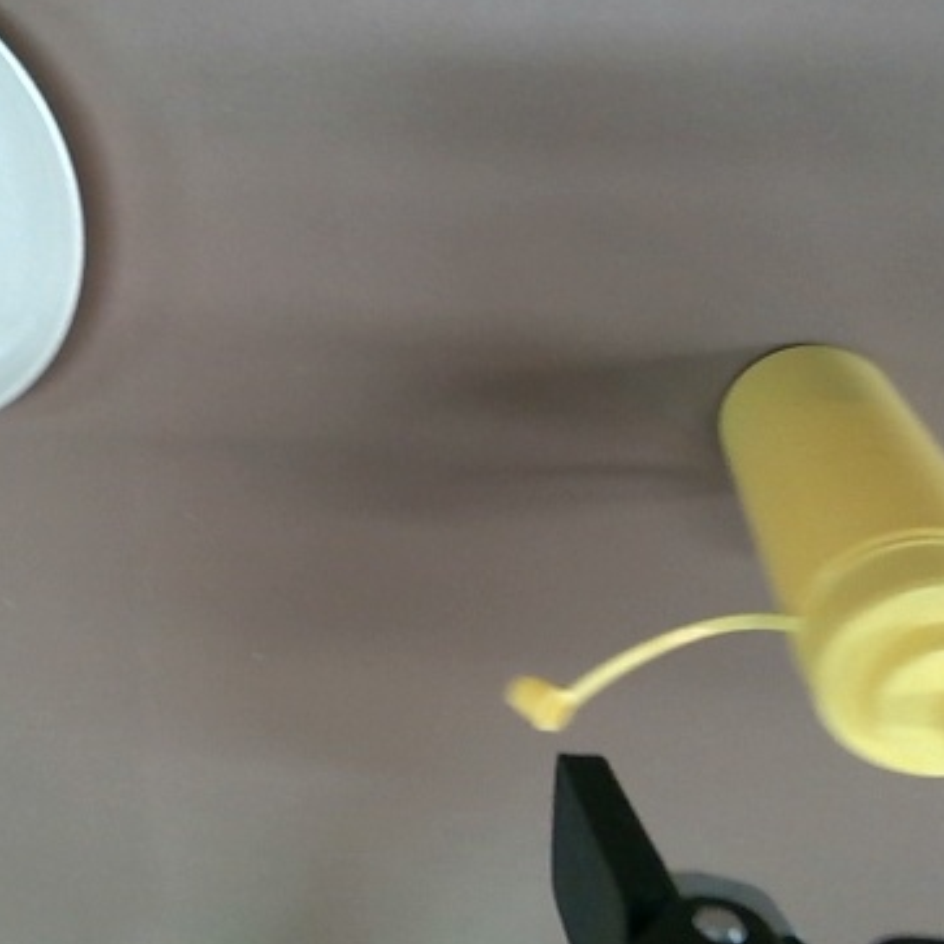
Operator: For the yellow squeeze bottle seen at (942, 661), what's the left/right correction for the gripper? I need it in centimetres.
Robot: right: 15.8
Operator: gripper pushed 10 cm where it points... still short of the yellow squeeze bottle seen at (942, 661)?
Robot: Nope.
